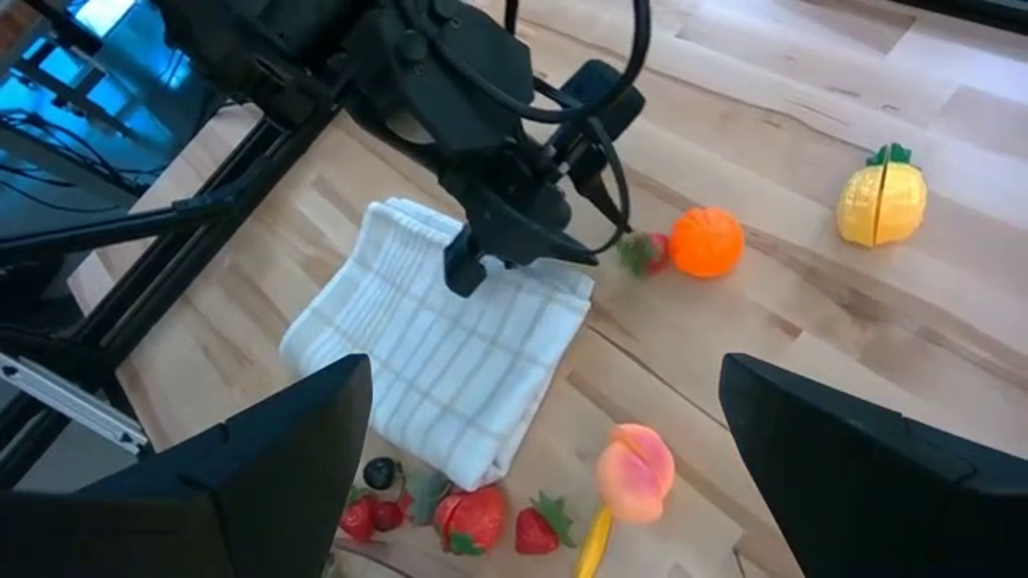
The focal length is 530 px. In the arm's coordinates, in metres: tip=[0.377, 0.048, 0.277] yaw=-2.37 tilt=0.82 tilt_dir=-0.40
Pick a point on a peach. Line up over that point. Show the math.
Peach: pixel (636, 459)
Going straight down, the gripper lands at: (687, 460)
Gap right in the image: about -0.027 m
Gap up in the image: about -0.002 m
Image right, in the arm's axes = (cos(yaw), sin(yaw)) = (cos(-2.37), sin(-2.37)) = (-0.717, -0.697)
Image up, in the arm's axes = (-sin(yaw), cos(yaw)) = (0.697, -0.717)
Move = gap right * image right + gap up * image up = -0.027 * (-0.717, -0.697) + (-0.002) * (0.697, -0.717) = (0.018, 0.020) m
Target = tip + move = (0.377, 0.048) + (0.018, 0.020) = (0.395, 0.068) m
Length of the move = sqrt(0.018^2 + 0.020^2) = 0.027 m
Already lined up (within 0.02 m)? 0.027 >= 0.02, so no
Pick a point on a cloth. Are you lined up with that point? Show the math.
Cloth: pixel (466, 354)
Going straight down, the gripper lands at: (687, 460)
Gap right in the image: about -0.154 m
Gap up in the image: about 0.080 m
Image right, in the arm's axes = (cos(yaw), sin(yaw)) = (cos(-2.37), sin(-2.37)) = (-0.717, -0.697)
Image up, in the arm's axes = (-sin(yaw), cos(yaw)) = (0.697, -0.717)
Move = gap right * image right + gap up * image up = -0.154 * (-0.717, -0.697) + 0.080 * (0.697, -0.717) = (0.166, 0.050) m
Target = tip + move = (0.377, 0.048) + (0.166, 0.050) = (0.543, 0.098) m
Length of the move = sqrt(0.166^2 + 0.050^2) = 0.173 m
Lined up (within 0.02 m)? 0.173 >= 0.02, so no
